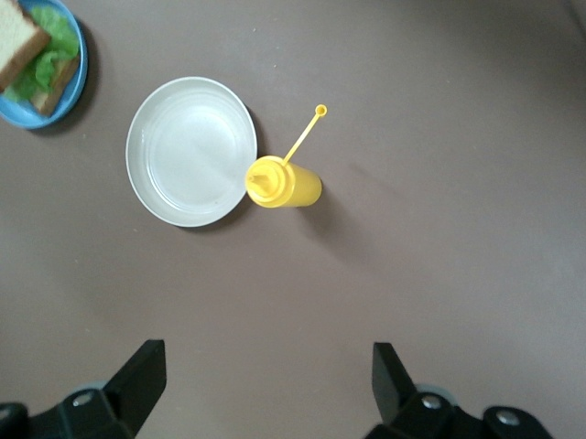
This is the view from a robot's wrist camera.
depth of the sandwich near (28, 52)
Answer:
19.4 inches
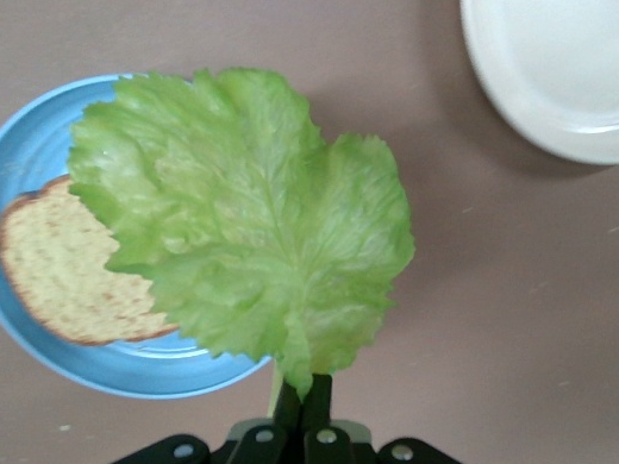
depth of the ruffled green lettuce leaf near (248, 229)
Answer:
5.3 inches
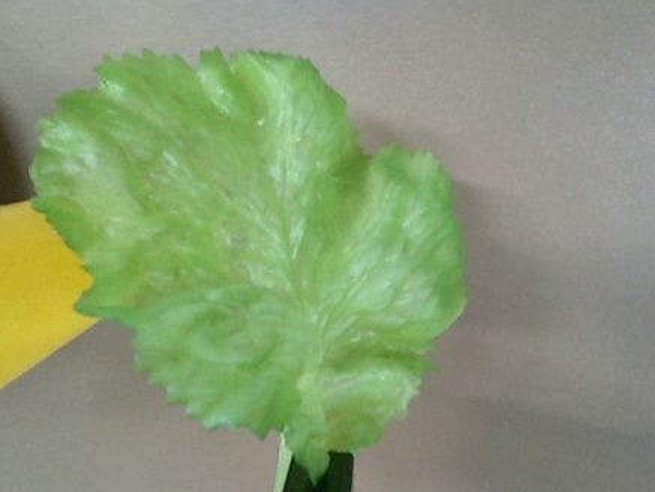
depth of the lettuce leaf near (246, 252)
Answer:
5.2 inches
